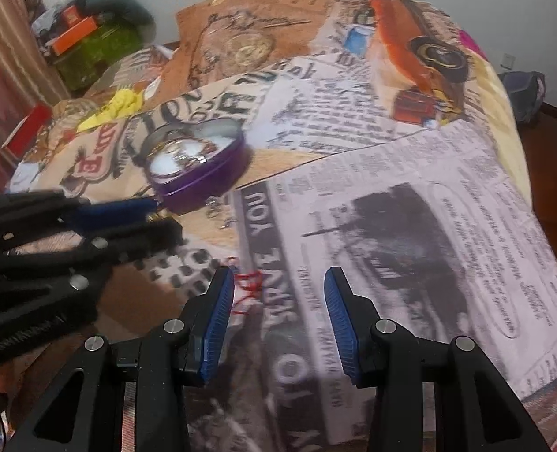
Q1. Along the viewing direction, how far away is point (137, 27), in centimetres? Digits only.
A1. 123.5

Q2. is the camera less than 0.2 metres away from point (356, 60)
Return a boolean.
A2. false

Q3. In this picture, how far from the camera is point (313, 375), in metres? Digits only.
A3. 0.119

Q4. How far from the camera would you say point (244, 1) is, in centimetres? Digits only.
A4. 49.9

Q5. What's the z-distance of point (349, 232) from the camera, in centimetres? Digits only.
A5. 18.5

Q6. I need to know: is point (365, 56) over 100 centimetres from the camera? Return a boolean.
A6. false

